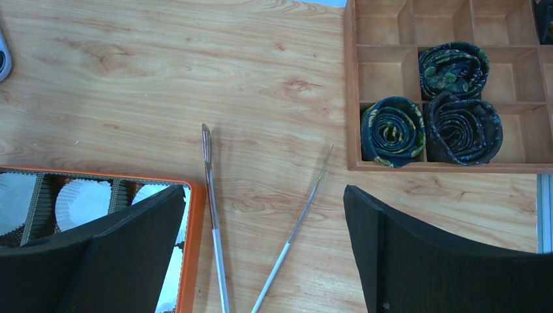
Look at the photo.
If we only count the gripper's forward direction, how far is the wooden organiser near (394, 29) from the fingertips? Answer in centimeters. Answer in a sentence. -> The wooden organiser near (394, 29) is 36 cm ahead.
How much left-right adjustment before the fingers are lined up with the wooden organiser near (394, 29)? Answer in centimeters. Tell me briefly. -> Probably 20 cm to the right.
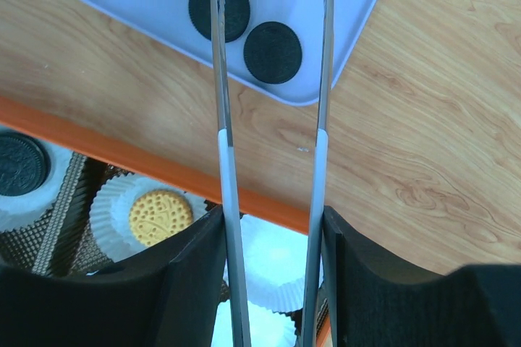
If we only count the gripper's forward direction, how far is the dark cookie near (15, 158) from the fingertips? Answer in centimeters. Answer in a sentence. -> The dark cookie near (15, 158) is 7 cm ahead.
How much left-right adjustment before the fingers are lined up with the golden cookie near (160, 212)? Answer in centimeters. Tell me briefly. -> Probably 9 cm to the left.
